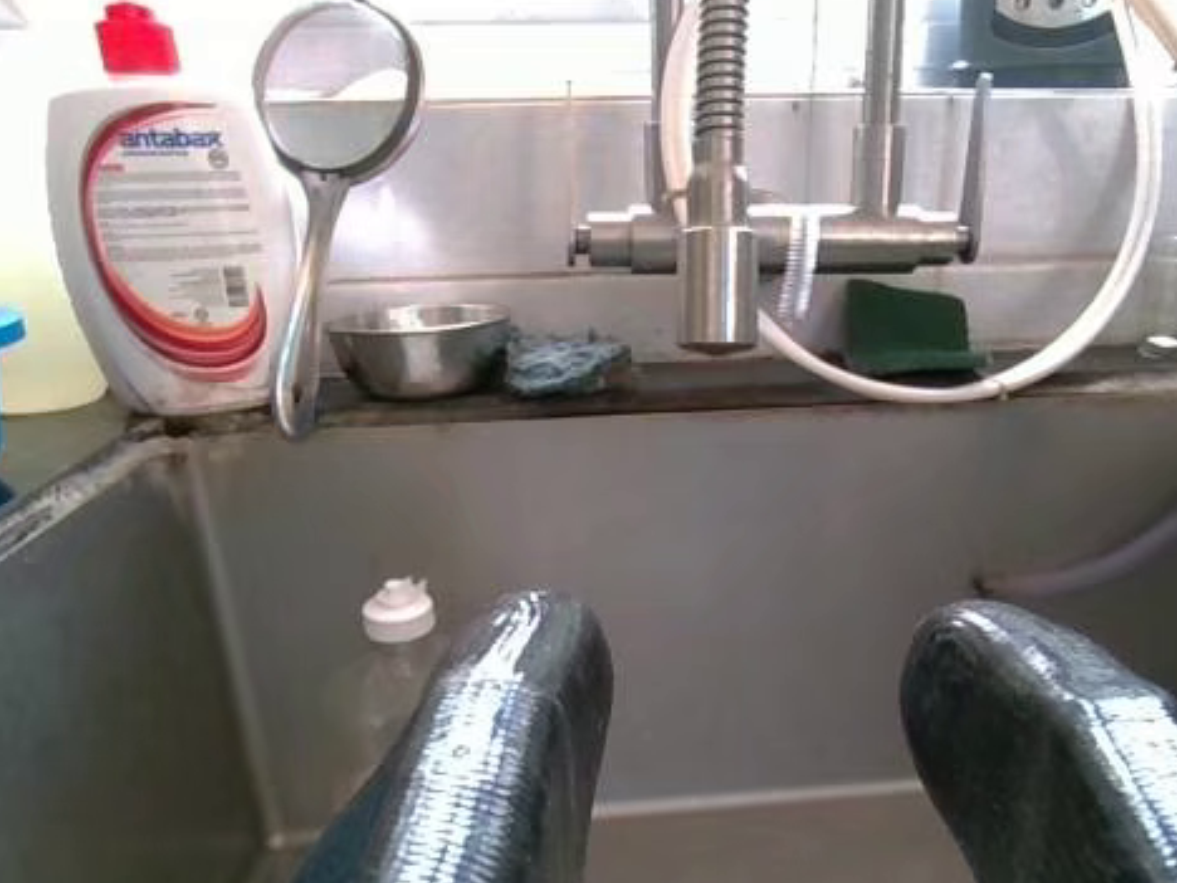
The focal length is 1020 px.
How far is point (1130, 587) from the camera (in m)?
0.523
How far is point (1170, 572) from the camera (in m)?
0.522
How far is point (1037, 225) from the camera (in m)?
0.502
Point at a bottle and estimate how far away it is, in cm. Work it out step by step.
Position in the image: (169, 194)
Edges: (55, 223), (284, 190)
Apparent size = √((284 - 55)² + (223 - 190)²) = 231 px
True size ≈ 9.0 cm
Depth = focal length · true size / apparent size = 1020 · 9.0 / 231 = 39.7 cm
